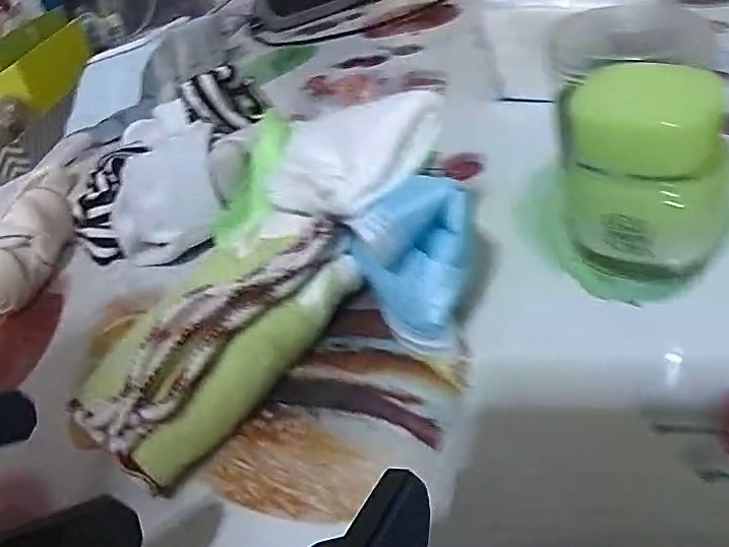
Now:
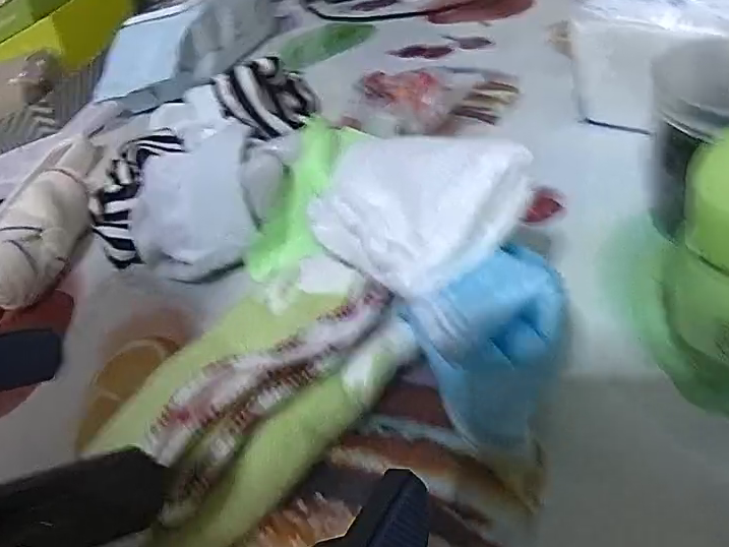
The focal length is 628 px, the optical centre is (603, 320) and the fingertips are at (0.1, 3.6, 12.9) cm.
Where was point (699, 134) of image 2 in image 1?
[583, 78]
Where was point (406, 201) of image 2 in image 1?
[340, 143]
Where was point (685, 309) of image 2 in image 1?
[582, 220]
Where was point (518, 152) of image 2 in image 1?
[429, 97]
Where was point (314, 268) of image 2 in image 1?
[272, 221]
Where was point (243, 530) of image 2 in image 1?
[218, 437]
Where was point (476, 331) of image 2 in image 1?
[400, 229]
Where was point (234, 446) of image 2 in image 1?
[209, 355]
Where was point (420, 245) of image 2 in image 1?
[353, 172]
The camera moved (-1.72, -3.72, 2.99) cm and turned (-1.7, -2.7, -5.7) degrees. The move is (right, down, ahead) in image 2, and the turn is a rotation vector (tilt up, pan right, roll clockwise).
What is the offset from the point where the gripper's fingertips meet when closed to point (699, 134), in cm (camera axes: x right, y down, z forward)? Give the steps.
In image 1: (583, 78)
Lens distortion: too large to triangulate
Depth: about 18.5 cm
Right of the camera: about 2.9 cm
Down from the camera: about -5.7 cm
Offset = (right, down, depth) - fingertips = (2.9, -5.7, 18.5) - (0.1, 3.6, 12.9) = (2.8, -9.3, 5.6) cm
Would the fingertips close on that exact spot? no
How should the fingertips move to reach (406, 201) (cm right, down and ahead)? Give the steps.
In image 1: (340, 143)
Lens distortion: too large to triangulate
Depth: about 15.1 cm
Right of the camera: about -5.0 cm
Down from the camera: about -3.0 cm
Offset = (right, down, depth) - fingertips = (-5.0, -3.0, 15.1) - (0.1, 3.6, 12.9) = (-5.1, -6.6, 2.2) cm
Would the fingertips close on that exact spot? no
